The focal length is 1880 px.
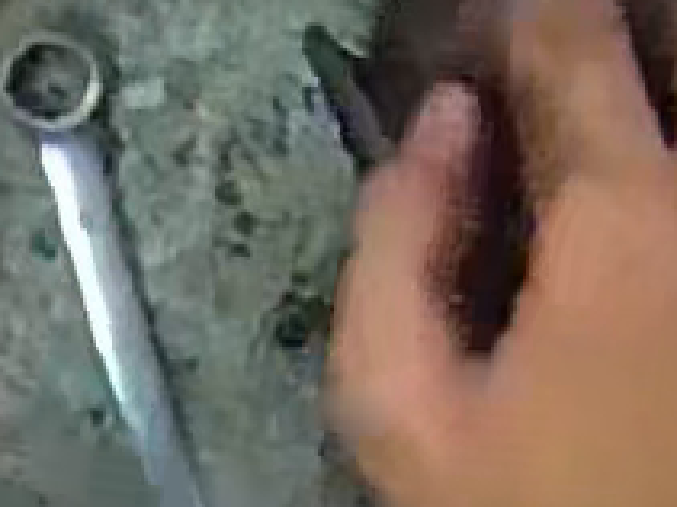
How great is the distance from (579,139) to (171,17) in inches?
10.08

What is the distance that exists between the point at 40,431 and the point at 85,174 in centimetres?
7.6

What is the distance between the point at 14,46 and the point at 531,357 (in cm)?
26.6

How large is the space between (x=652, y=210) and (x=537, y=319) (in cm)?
2.6

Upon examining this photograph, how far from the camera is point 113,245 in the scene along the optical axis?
0.54 m

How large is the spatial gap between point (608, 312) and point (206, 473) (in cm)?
26.6

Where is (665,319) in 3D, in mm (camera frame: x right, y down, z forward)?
(51, 10, 296)

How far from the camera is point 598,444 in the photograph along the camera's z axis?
30.3 centimetres

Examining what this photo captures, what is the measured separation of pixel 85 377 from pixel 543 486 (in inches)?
10.02

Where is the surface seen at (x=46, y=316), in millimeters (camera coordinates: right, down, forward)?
(-84, 18, 539)

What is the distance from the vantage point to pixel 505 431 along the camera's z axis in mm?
310

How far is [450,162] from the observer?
1.086 feet

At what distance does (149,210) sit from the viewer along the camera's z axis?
1.763ft

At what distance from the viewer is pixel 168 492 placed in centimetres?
54.4

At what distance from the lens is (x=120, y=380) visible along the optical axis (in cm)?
54.0

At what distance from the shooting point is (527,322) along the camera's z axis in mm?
306

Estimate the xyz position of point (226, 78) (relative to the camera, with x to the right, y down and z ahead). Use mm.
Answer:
(-32, -50, 539)

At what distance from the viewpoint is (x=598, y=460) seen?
0.997 ft
